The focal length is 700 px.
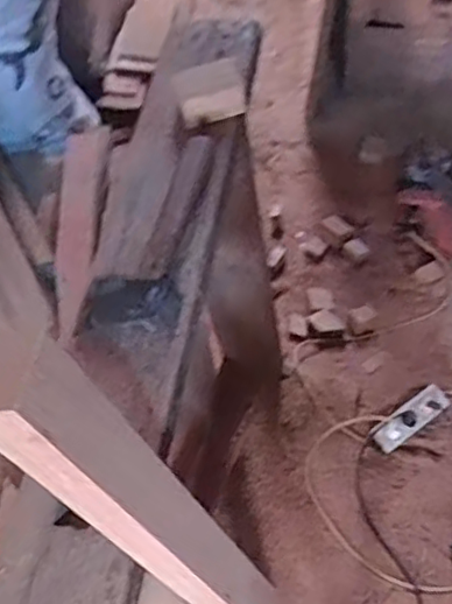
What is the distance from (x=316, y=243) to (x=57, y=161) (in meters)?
0.67

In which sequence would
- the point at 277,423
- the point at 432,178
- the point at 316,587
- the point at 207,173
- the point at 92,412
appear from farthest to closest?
the point at 432,178
the point at 277,423
the point at 316,587
the point at 207,173
the point at 92,412

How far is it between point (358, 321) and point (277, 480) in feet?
1.55

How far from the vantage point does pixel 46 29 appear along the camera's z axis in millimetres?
1693

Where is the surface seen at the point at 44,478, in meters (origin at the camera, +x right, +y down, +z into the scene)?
(-0.113, 0.110, 0.432)

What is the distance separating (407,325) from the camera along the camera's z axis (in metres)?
1.70

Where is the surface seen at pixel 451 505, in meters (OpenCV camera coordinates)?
(0.469, 0.423, 1.416)

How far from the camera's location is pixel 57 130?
72.00 inches

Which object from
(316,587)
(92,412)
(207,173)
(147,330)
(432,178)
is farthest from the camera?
(432,178)

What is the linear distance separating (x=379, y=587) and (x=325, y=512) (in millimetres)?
179

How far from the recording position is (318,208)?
75.99 inches

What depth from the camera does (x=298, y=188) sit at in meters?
2.00

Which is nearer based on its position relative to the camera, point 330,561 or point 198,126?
point 198,126

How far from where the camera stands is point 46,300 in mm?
1530

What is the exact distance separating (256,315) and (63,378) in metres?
0.91

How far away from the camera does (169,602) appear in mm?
614

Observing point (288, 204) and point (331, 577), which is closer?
point (331, 577)

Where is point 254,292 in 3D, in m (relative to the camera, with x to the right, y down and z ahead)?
(0.051, -0.015, 1.259)

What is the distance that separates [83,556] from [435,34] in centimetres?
172.3

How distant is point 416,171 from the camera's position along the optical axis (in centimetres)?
181.8

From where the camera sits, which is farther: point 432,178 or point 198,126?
point 432,178

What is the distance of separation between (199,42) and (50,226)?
28.28 inches

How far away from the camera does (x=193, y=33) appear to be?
106.3cm
